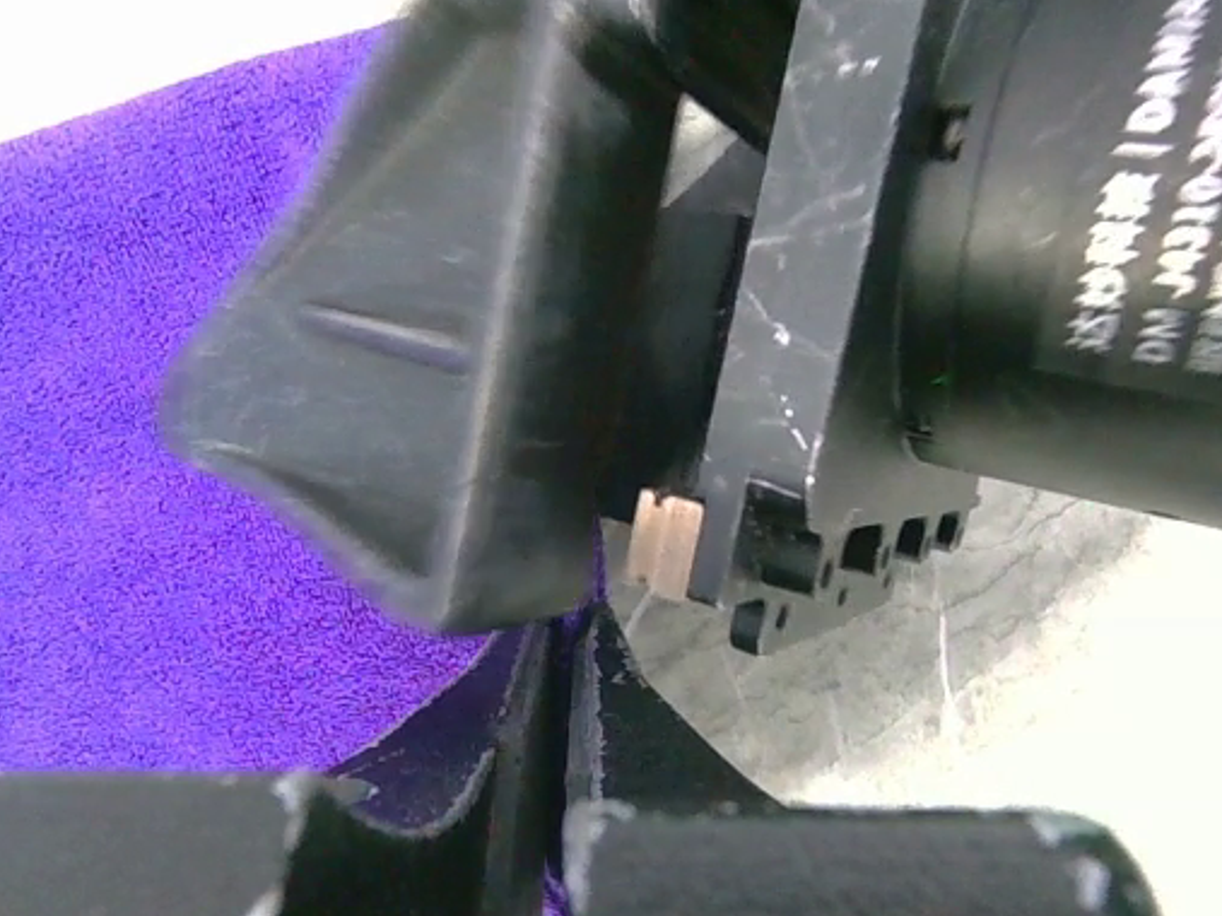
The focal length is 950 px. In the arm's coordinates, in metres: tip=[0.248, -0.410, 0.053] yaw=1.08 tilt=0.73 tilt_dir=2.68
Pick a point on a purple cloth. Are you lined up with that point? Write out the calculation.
Purple cloth: pixel (63, 599)
Spot straight below the gripper: (582, 579)
Offset right in the picture ≈ -0.099 m
Offset up in the picture ≈ -0.005 m
Picture right, in the arm's axes = (cos(yaw), sin(yaw)) = (cos(1.08), sin(1.08)) = (0.471, 0.882)
Picture up, in the arm's axes = (-sin(yaw), cos(yaw)) = (-0.882, 0.471)
Move = offset right * picture right + offset up * picture up = -0.099 * (0.471, 0.882) + (-0.005) * (-0.882, 0.471) = (-0.042, -0.090) m
New position = tip + move = (0.248, -0.410) + (-0.042, -0.090) = (0.206, -0.500) m
Length of the move = sqrt((-0.042)^2 + (-0.090)^2) = 0.099 m
Lined up (within 0.02 m)? 0.099 >= 0.02, so no
